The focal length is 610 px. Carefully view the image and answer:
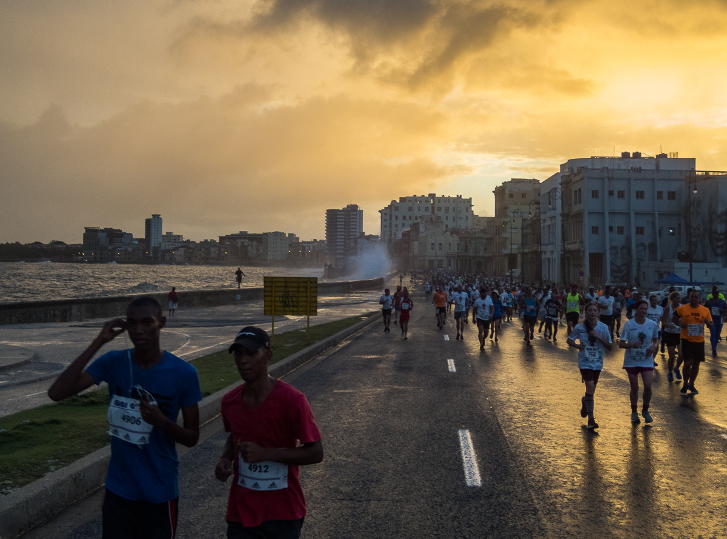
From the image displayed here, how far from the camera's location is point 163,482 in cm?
339

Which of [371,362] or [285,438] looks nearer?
[285,438]

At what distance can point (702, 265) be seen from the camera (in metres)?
54.4

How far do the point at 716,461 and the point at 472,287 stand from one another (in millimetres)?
29388

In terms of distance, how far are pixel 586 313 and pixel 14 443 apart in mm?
7660

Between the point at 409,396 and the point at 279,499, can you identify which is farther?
the point at 409,396

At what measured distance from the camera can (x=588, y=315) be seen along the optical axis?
873 centimetres

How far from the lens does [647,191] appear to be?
6406 cm

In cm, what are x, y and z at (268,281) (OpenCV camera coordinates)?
(-271, 35, 1730)

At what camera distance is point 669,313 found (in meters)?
13.1

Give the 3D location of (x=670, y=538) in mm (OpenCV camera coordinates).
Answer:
(2433, 2133, 4805)

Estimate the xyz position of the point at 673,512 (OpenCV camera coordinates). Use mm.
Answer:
(2749, 2150, 5375)

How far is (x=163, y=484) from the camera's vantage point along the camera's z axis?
338 centimetres

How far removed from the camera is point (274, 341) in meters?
18.3

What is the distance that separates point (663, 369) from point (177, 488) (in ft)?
45.5

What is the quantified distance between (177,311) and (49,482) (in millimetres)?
29602

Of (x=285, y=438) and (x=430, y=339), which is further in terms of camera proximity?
(x=430, y=339)

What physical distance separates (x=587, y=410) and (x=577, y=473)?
7.38ft

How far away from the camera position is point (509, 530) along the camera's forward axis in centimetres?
495

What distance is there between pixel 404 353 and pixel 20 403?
9.93m

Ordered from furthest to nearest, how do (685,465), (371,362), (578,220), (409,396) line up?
(578,220) > (371,362) > (409,396) > (685,465)

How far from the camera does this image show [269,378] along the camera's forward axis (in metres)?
3.30

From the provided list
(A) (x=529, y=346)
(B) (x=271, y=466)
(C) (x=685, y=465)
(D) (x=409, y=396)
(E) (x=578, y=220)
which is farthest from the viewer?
(E) (x=578, y=220)
